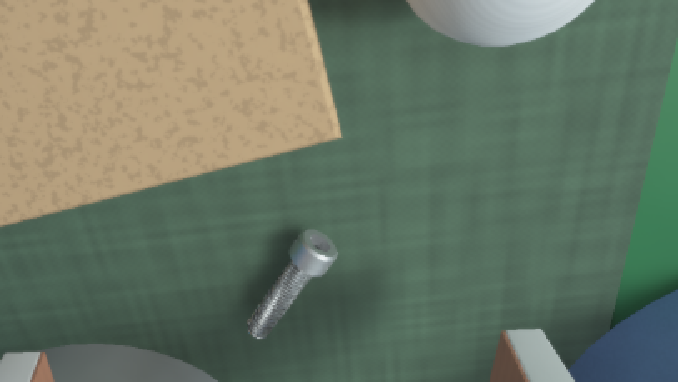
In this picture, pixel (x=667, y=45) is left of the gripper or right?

right

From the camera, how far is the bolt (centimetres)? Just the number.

13.0

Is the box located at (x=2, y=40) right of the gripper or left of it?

left

